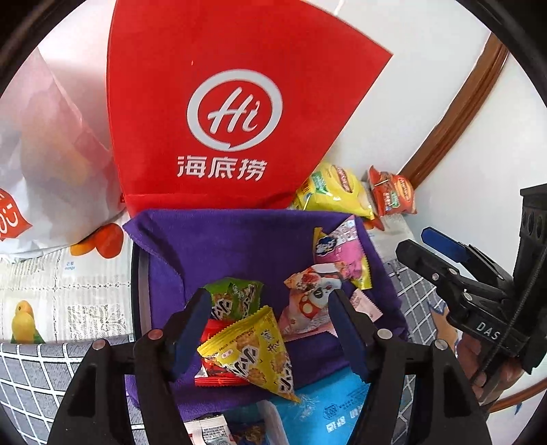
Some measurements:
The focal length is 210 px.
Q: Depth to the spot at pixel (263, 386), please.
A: ~136 millimeters.
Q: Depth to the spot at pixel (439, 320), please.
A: ~326 millimeters.
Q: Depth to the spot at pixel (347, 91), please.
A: ~152 millimeters.
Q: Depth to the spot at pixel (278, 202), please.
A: ~281 millimeters.
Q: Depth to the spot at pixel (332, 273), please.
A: ~205 millimeters.
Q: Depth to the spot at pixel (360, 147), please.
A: ~418 millimeters.
